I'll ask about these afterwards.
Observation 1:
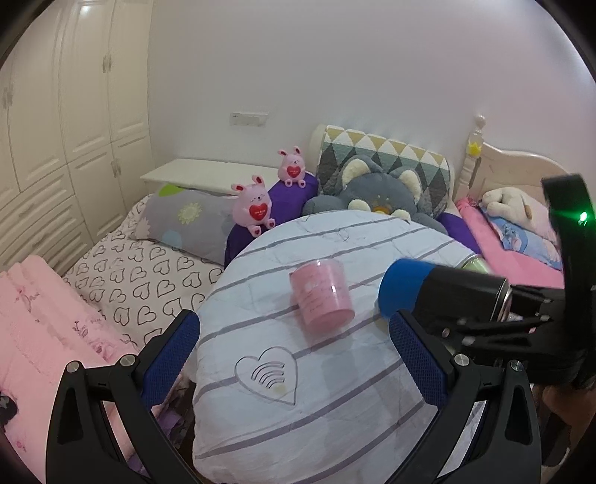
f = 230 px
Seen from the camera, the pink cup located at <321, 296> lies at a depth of 236 mm.
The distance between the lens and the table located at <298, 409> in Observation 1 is 176 mm.
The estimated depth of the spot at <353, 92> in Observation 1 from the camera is 959 mm.
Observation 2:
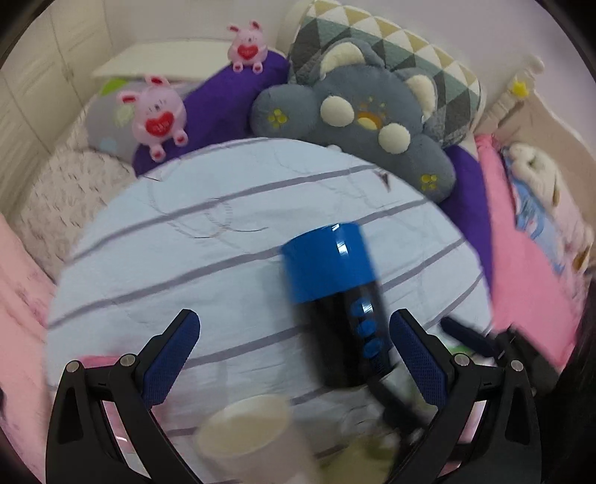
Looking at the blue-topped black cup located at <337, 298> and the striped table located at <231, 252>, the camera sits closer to the blue-topped black cup.
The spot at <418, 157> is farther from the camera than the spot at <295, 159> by 317 mm.
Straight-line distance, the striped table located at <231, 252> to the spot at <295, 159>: 119 mm.
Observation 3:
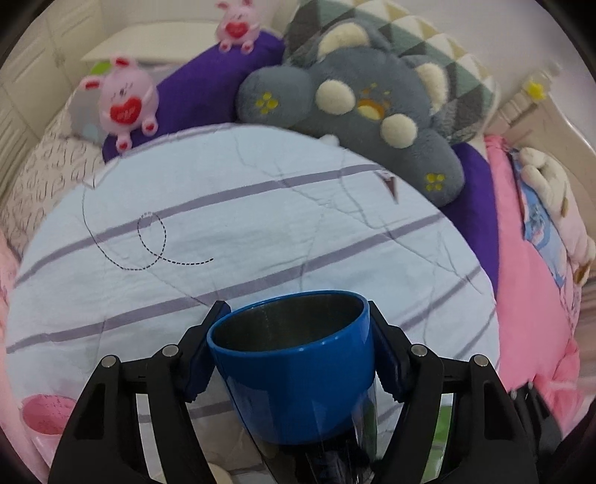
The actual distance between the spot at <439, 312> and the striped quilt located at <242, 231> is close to 166 mm.
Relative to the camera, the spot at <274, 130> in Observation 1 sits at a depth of 1218 mm.
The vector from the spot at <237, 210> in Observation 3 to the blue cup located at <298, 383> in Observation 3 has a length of 114 mm.
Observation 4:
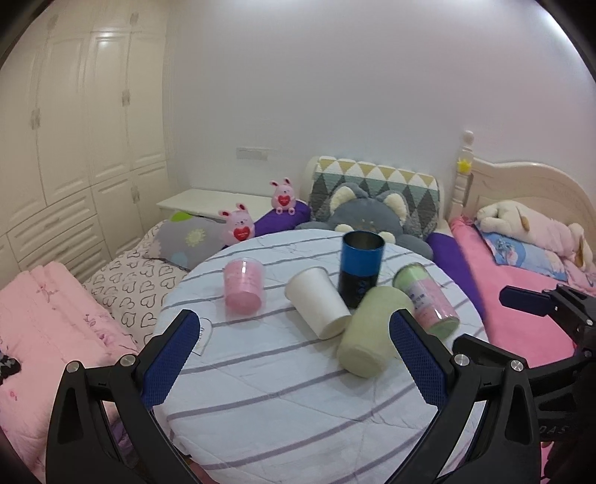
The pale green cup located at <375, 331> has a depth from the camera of 230 mm.
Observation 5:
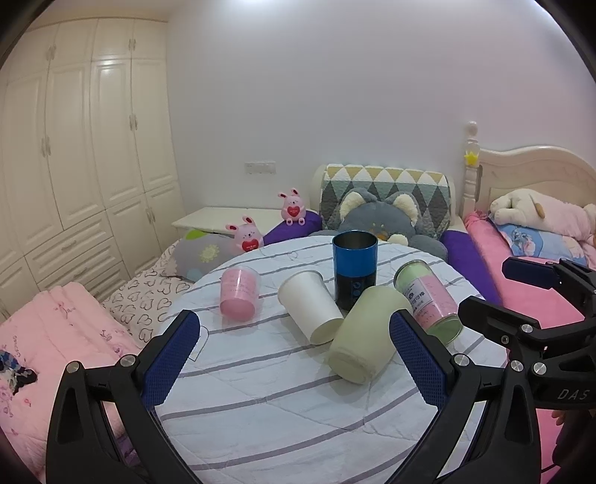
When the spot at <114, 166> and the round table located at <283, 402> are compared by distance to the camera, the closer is the round table located at <283, 402>.
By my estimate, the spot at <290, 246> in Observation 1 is 375 mm from the camera.
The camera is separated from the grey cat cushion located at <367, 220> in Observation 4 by 946 mm.
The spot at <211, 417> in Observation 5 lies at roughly 184 mm from the camera.
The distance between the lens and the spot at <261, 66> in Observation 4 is 1109 mm.
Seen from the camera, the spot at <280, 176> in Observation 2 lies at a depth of 221 mm.
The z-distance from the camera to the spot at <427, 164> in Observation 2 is 541 mm.
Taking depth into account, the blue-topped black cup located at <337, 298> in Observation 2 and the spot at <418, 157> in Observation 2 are 598 mm apart.
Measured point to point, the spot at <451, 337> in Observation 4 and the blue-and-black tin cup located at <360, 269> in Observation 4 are 191 mm apart.
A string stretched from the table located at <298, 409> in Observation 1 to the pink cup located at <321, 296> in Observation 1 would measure 121 mm.
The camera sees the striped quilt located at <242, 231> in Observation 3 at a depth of 143 mm.
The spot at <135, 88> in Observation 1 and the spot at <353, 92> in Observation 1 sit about 1563 mm from each other.
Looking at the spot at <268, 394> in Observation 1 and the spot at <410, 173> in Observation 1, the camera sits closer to the spot at <268, 394> in Observation 1.
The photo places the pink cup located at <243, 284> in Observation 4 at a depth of 313 mm.
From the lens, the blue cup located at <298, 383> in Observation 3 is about 59 mm away.
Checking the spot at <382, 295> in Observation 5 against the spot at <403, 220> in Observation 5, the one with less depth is the spot at <382, 295> in Observation 5.
